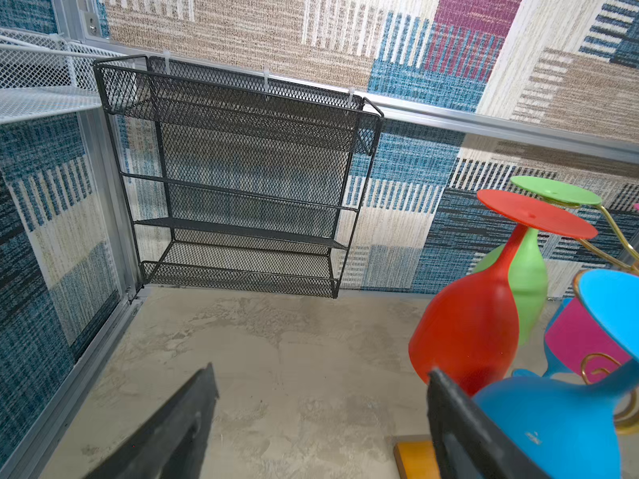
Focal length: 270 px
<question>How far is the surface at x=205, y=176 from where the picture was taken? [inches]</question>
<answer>19.8 inches</answer>
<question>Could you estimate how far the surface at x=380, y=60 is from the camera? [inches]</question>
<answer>17.1 inches</answer>
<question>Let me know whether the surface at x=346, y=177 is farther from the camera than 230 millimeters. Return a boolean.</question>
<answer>true</answer>
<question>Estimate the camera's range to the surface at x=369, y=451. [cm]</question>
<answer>36.8 centimeters</answer>
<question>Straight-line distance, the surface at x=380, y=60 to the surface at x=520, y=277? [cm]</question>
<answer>36.7 centimeters</answer>
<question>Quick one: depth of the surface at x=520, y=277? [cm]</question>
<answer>29.3 centimeters</answer>
